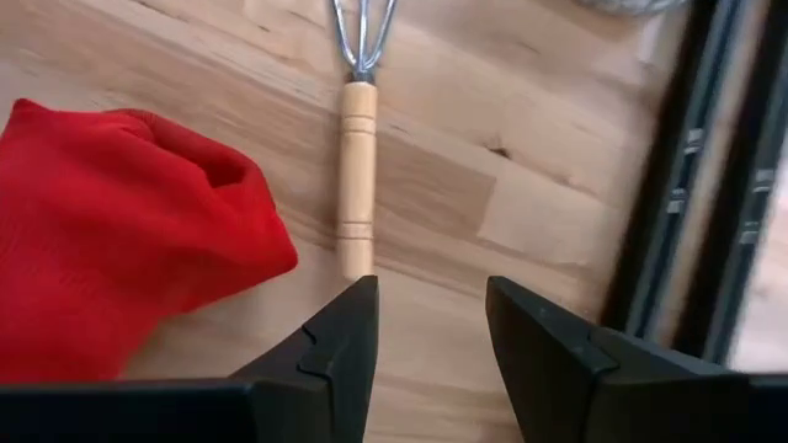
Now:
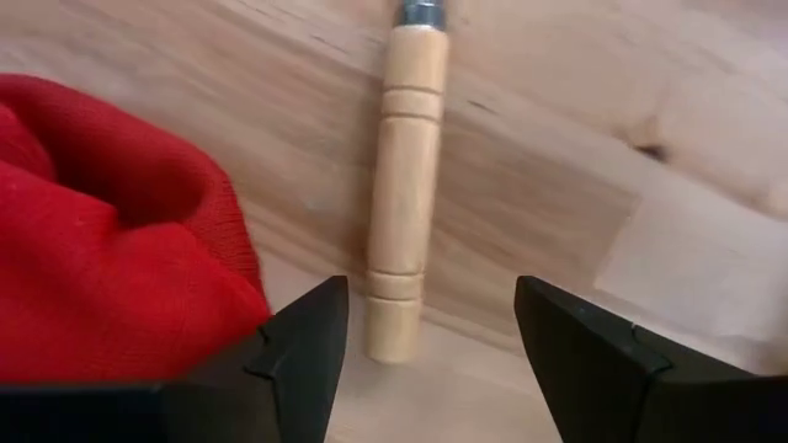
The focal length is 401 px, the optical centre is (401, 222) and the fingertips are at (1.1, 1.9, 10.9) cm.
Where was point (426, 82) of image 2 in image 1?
[367, 113]
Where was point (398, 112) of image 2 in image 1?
[352, 129]
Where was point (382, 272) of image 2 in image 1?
[347, 225]
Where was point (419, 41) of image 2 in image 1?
[362, 90]
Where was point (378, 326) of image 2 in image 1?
[348, 256]
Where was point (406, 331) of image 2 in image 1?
[366, 258]
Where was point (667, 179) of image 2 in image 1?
[512, 168]
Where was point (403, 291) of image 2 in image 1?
[362, 234]
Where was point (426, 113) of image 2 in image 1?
[368, 130]
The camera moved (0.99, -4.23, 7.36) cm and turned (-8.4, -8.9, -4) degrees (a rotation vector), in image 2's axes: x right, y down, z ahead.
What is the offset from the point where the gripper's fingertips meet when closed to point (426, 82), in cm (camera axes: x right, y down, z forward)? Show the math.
Same point in image 1: (367, 113)
Lens distortion: small
Without the rotation = (367, 113) rotated by (8.4, 8.9, 4) degrees = (440, 47)
Disparity in y = 47 - 82 = -35 px
Pixels from centre = 47 - 222 = -175 px
Depth = (focal length * move down - pixels from centre * move ahead) / disparity = (401 * (-4.23) - (-175) * 7.36) / (-35) = (-1696.23 - (-1288)) / (-35) = -408.23 / (-35) = 11.7 cm
Right of the camera = (x - centre x) * depth / focal length = (426 - 401) * 11.7 / 401 = 0.7 cm
Down from the camera = (y - centre y) * depth / focal length = (82 - 222) * 11.7 / 401 = -4.1 cm
Offset = (right, down, depth) - fingertips = (0.7, -4.1, 11.7) - (1.1, 1.9, 10.9) = (-0.4, -6.0, 0.8) cm
Would closing now pinch that exact spot? no
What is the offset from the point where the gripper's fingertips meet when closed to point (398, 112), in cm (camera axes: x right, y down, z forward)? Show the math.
Same point in image 1: (352, 129)
Lens distortion: small
Without the rotation = (352, 129) rotated by (8.4, 8.9, 4) degrees = (423, 64)
Disparity in y = 64 - 112 = -48 px
Pixels from centre = 64 - 222 = -158 px
Depth = (focal length * move down - pixels from centre * move ahead) / disparity = (401 * (-4.23) - (-158) * 7.36) / (-48) = (-1696.23 - (-1162.88)) / (-48) = -533.35 / (-48) = 11.1 cm
Right of the camera = (x - centre x) * depth / focal length = (398 - 401) * 11.1 / 401 = -0.1 cm
Down from the camera = (y - centre y) * depth / focal length = (112 - 222) * 11.1 / 401 = -3.0 cm
Offset = (right, down, depth) - fingertips = (-0.1, -3.0, 11.1) - (1.1, 1.9, 10.9) = (-1.2, -4.9, 0.2) cm
Would closing now pinch that exact spot? no
